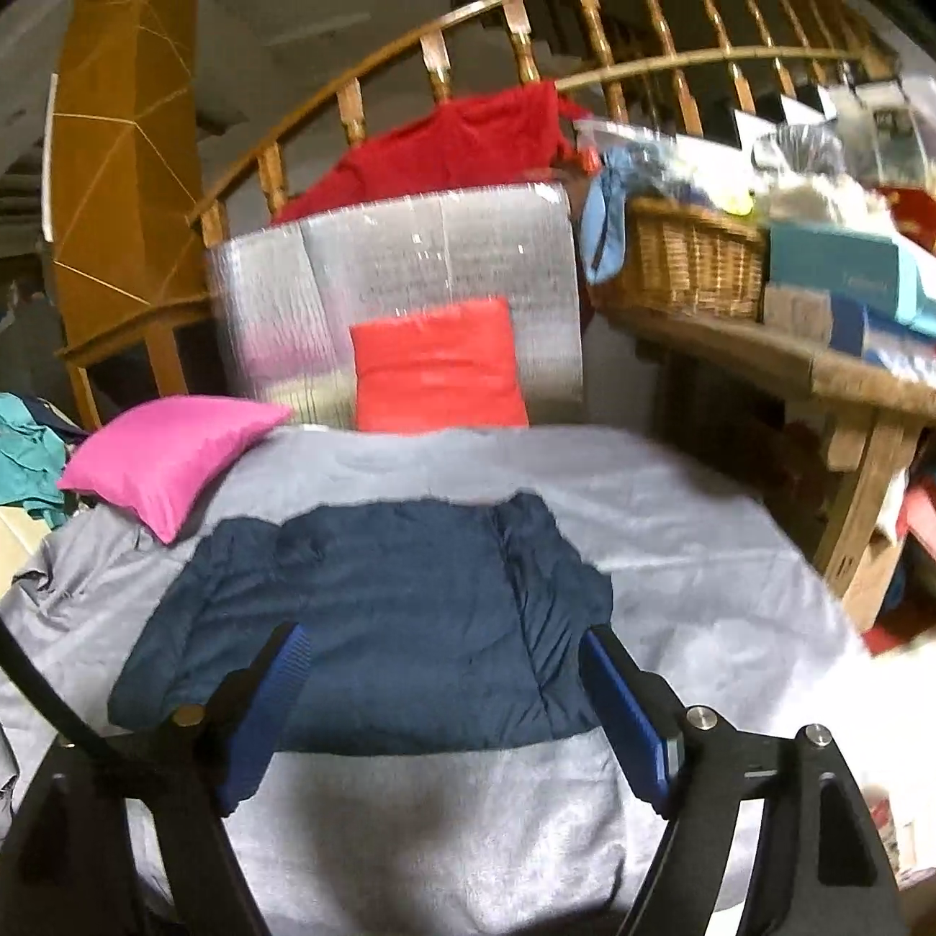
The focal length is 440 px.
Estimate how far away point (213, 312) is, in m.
1.058
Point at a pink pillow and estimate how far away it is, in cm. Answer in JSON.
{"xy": [150, 463], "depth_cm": 64.2}
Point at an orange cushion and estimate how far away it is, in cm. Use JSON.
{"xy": [434, 369], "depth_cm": 99.9}
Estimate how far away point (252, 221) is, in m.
1.006
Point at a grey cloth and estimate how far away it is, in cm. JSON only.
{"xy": [526, 837], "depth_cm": 23.7}
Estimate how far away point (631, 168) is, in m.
0.538
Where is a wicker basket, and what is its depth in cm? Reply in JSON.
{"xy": [694, 261], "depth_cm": 58.8}
